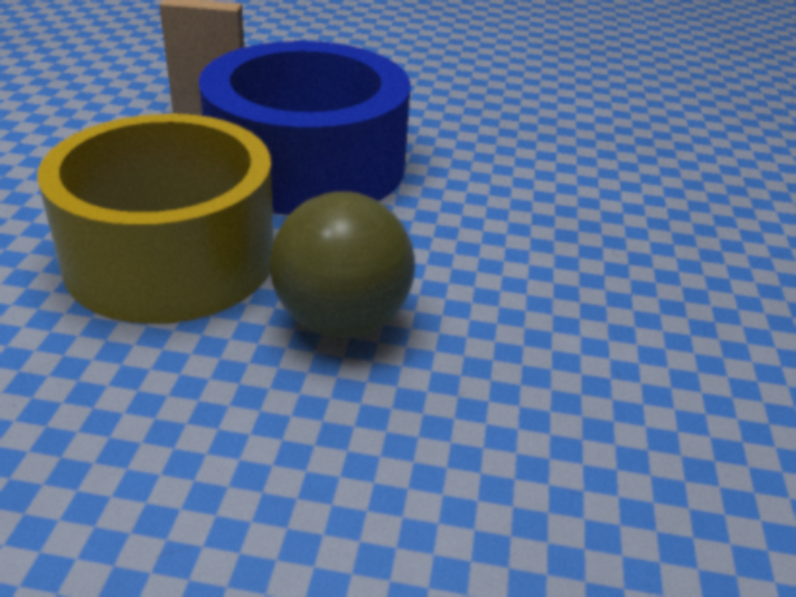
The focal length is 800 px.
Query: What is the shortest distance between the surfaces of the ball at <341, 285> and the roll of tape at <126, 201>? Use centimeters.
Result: 1.3 cm
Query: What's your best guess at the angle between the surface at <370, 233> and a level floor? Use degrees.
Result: 35 degrees
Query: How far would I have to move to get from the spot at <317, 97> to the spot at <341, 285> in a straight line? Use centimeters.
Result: 19.7 cm
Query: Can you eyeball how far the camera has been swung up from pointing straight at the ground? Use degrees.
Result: 52 degrees
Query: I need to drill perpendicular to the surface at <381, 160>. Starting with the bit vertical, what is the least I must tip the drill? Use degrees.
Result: 90 degrees
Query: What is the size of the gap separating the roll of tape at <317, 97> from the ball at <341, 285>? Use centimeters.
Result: 5.2 cm
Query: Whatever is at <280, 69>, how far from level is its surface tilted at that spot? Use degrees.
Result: 90 degrees
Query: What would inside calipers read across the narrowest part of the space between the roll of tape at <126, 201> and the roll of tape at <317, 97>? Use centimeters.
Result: 0.8 cm
